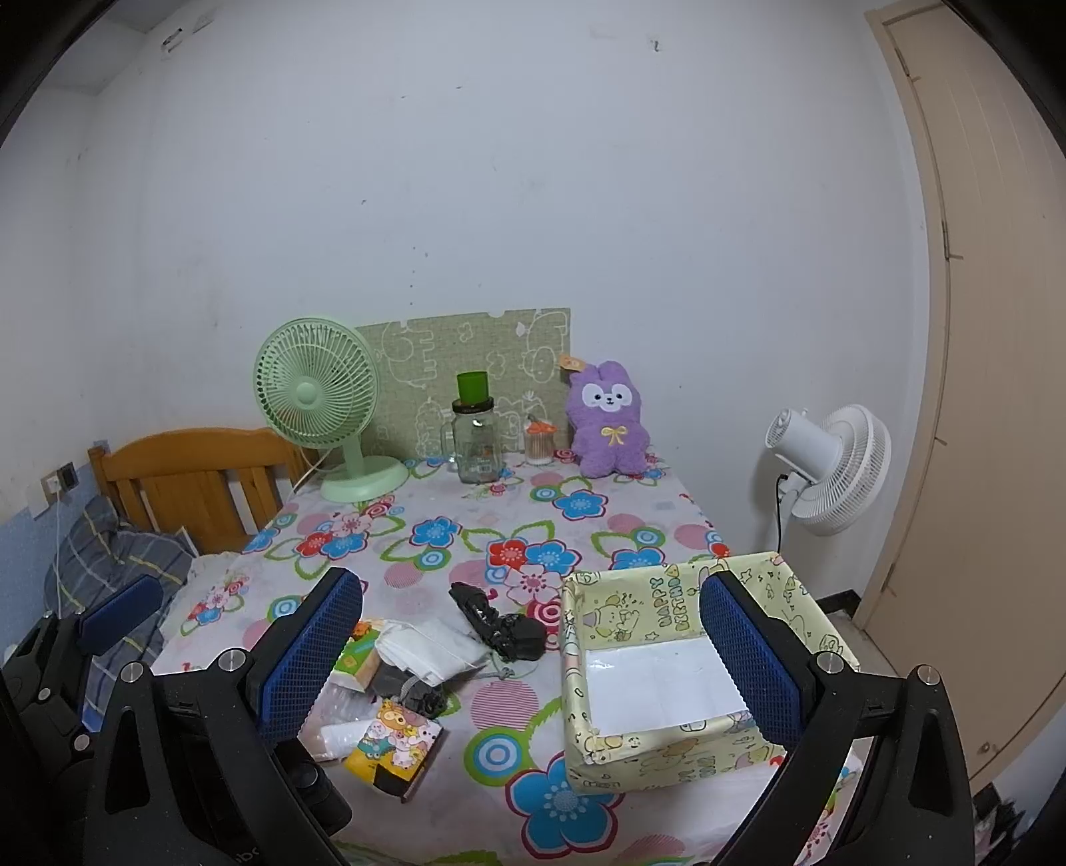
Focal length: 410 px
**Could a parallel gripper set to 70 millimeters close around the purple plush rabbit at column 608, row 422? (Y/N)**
N

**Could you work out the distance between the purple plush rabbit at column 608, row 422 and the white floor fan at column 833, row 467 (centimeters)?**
47.8 centimeters

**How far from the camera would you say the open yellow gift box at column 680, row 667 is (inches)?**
12.3 inches

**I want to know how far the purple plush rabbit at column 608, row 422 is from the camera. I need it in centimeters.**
69.6 centimeters

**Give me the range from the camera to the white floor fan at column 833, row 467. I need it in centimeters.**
65.4 centimeters

